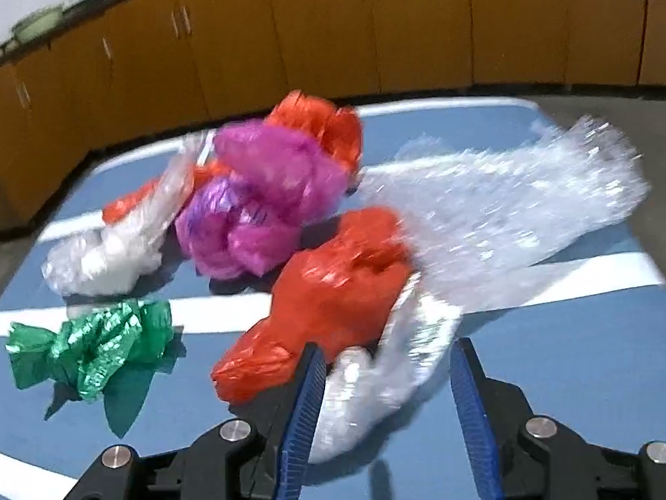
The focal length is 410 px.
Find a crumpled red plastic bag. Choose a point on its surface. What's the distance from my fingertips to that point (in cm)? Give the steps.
Where the fingertips would meet: at (391, 362), depth: about 12.9 cm
Crumpled red plastic bag: at (333, 299), depth: about 17.3 cm
Forward = object depth - fingertip depth = 17.3 - 12.9 = 4.4 cm
Right of the fingertips: about -2.4 cm
Down from the fingertips: about -1.5 cm
Distance = sqrt(forward^2 + right^2 + down^2) = sqrt(4.4^2 + (-2.4)^2 + (-1.5)^2) = 5.2 cm
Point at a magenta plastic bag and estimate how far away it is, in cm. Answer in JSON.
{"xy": [264, 210], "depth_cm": 23.6}
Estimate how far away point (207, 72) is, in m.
1.442
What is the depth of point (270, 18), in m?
1.326
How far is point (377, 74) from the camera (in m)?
1.509
